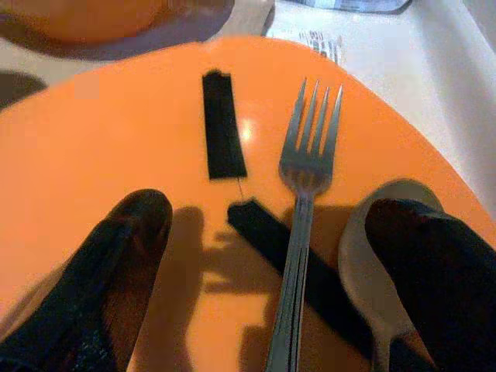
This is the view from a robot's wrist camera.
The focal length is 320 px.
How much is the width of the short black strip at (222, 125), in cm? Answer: 1.5 centimetres
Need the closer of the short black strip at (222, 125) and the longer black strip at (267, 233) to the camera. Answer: the longer black strip
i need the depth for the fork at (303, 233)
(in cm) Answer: 11.3 centimetres
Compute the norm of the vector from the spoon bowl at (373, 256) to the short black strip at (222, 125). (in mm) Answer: 84 millimetres
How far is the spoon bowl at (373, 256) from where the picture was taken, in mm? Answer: 102 millimetres
